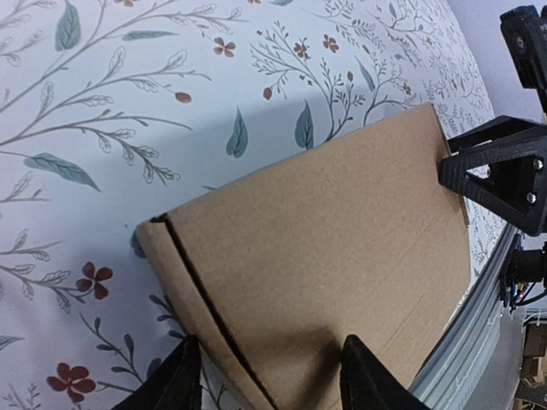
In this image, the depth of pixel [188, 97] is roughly 13 centimetres.
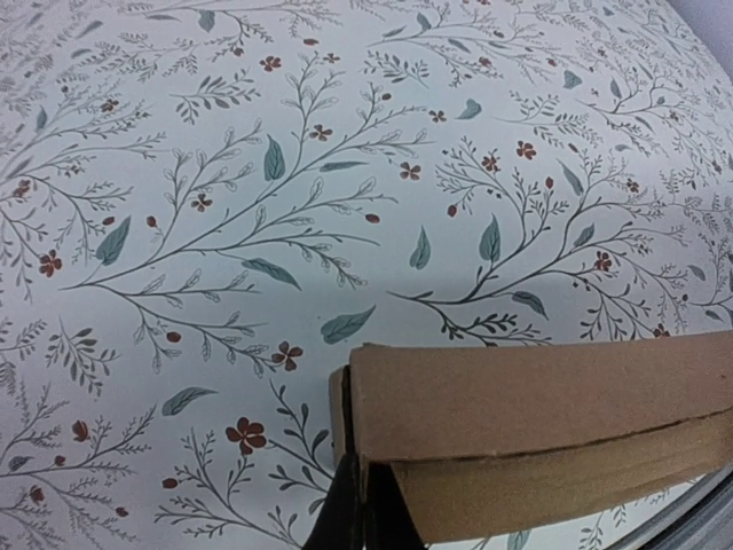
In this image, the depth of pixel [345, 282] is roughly 21 centimetres.
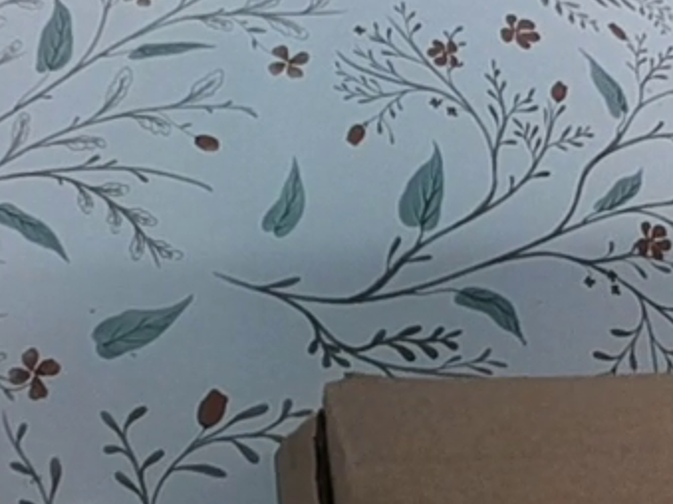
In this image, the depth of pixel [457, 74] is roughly 24 centimetres.
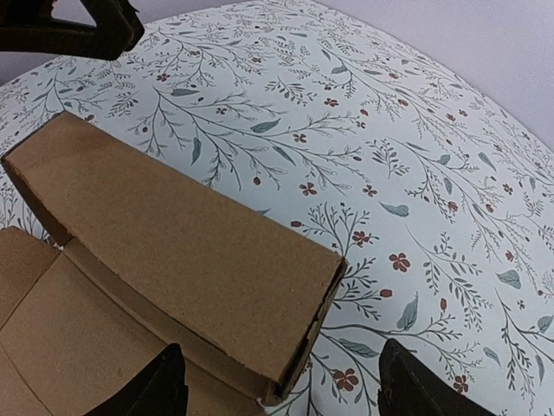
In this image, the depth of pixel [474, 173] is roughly 28 centimetres.
